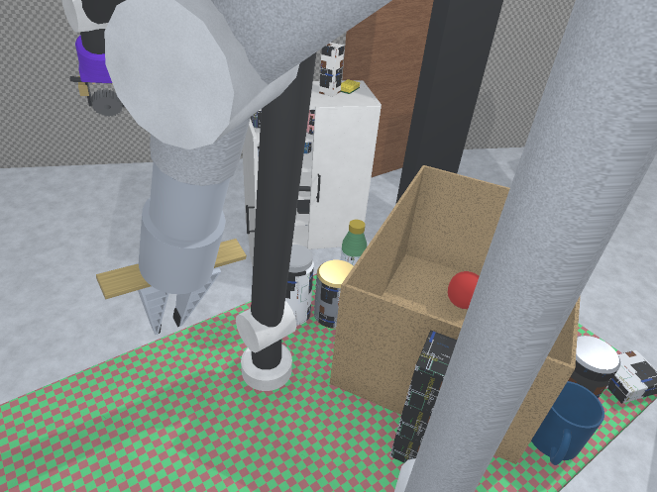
### Need the closer of the mug at [564, 432] and the can at [329, 291] to the camera.
mug

### i need the depth for the box at [635, 378]
I need it in inches. Just the number.
31.7

### distance camera the surface at [411, 156]
I need it in inches. Just the number.
86.8

### How far apart, point to point, are the surface at [445, 206] and the mug at [564, 432]? I need it in inches. Just the number.
18.3

### Of the surface at [621, 369] and the surface at [445, 206], which is a longer way from the camera?
surface at [445, 206]

